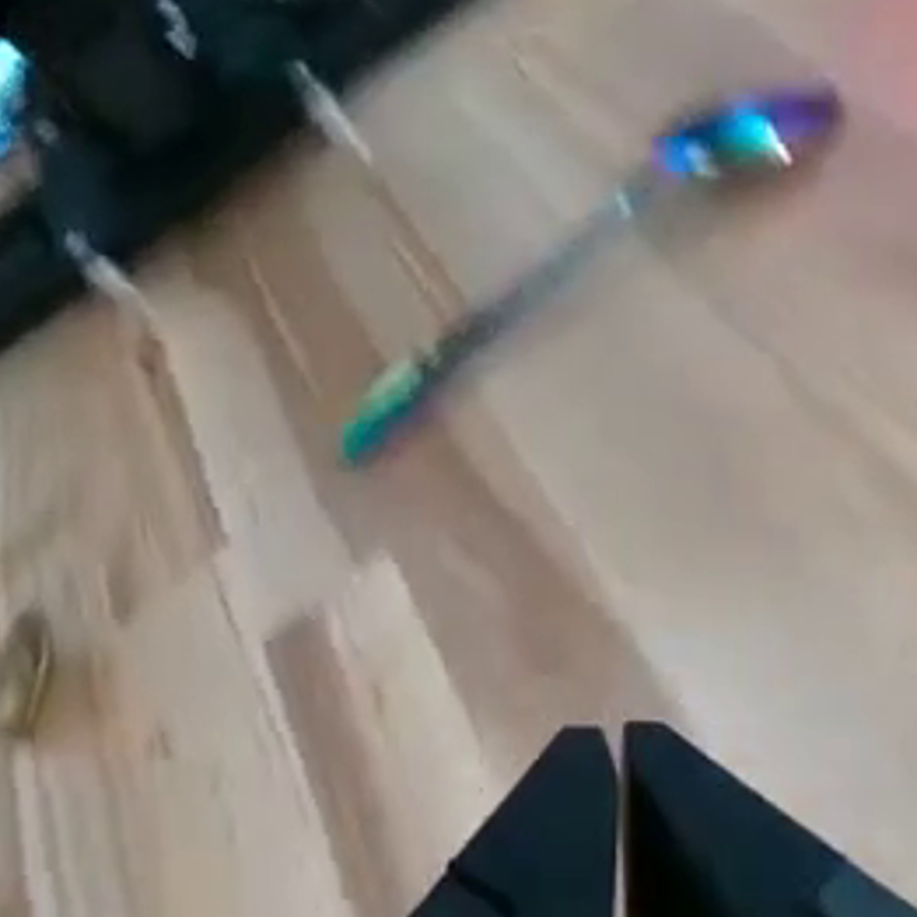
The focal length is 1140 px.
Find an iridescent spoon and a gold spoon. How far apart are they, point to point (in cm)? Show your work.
Iridescent spoon: at (750, 138), depth ≈ 31.9 cm
Gold spoon: at (29, 649), depth ≈ 35.9 cm
Gap in the image plane ≈ 26.4 cm
Depth gap = 35.9 - 31.9 = 4.0 cm
Total distance = sqrt(gap in the image plane^2 + depth gap^2) = sqrt(26.4^2 + 4.0^2) = 26.7 cm
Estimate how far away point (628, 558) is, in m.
0.274
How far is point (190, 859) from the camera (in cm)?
28.8
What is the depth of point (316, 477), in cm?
34.0
